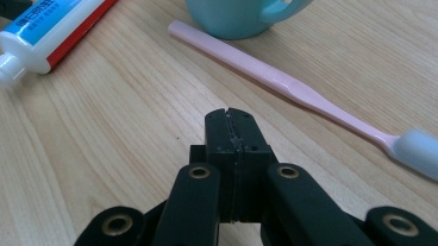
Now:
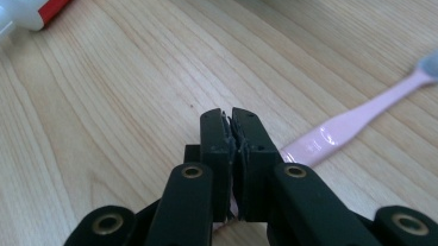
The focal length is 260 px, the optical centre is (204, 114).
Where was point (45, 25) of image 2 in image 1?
[52, 69]
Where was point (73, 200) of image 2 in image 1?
[75, 223]
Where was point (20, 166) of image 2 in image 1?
[29, 195]
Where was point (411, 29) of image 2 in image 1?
[359, 67]
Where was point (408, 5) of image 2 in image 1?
[357, 47]
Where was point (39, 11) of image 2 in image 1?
[47, 58]
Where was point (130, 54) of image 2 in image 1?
[125, 93]
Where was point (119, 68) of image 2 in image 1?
[116, 106]
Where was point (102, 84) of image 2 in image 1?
[101, 121]
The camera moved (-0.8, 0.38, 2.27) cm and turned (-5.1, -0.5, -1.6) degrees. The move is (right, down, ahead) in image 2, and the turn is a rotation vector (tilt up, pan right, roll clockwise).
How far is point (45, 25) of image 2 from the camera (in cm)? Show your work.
Same point in image 1: (52, 69)
Lens distortion: small
Without the rotation = (52, 69) rotated by (5.1, 0.5, 1.6) degrees = (54, 41)
Shift in y = 41 - 25 = 16 px
Pixels from centre = 41 - 114 = -73 px
Depth = (focal length · move down - pixels from centre · move ahead) / shift = (260 · 0.38 - (-73) · 2.27) / 16 = (98.8 - (-165.71)) / 16 = 264.51 / 16 = 16.5 cm
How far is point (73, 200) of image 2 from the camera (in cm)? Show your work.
Same point in image 1: (75, 223)
Lens distortion: small
Without the rotation = (75, 223) rotated by (5.1, 0.5, 1.6) degrees = (79, 193)
Shift in y = 193 - 200 = -7 px, too small to triangulate
Estimated depth ≈ 11.6 cm
